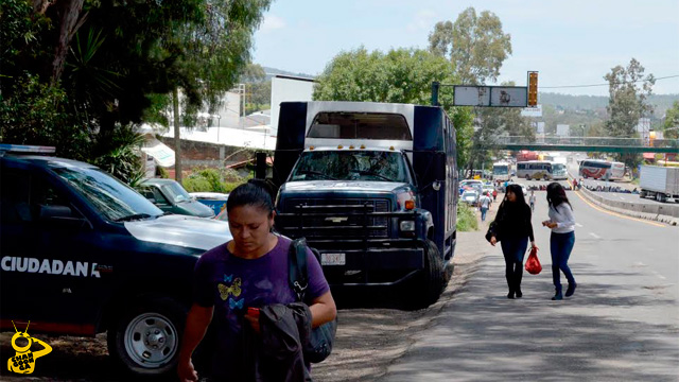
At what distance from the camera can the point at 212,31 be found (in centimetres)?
2608

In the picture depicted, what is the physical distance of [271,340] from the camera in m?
4.34

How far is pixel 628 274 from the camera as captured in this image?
63.1ft

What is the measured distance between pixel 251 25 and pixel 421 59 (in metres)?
41.2

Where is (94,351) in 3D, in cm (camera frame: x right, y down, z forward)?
(-253, 166, 1040)

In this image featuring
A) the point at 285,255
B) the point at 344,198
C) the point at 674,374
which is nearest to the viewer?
the point at 285,255

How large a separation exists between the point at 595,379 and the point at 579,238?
1114 inches

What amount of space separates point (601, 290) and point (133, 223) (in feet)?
30.0

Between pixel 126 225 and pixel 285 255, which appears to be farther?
pixel 126 225

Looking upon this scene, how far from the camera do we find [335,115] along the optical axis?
1609cm

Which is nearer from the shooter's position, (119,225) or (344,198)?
(119,225)

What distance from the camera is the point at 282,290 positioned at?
4.52 m

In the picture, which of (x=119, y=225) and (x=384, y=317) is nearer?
(x=119, y=225)

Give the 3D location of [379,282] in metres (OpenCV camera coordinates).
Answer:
(0.55, 1.26, 13.85)

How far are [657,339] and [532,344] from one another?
1.45 metres

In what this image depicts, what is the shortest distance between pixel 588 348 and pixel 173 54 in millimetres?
16377

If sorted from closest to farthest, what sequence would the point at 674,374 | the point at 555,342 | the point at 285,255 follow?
the point at 285,255 → the point at 674,374 → the point at 555,342

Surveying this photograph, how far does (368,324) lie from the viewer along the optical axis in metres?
13.2

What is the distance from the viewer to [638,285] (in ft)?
55.1

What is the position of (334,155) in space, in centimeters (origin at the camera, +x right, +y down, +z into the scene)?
(-7, -53, 1504)

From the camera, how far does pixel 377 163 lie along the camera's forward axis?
15.0 meters

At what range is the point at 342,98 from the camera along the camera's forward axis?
73.9 metres

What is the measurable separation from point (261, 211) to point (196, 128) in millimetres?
62376
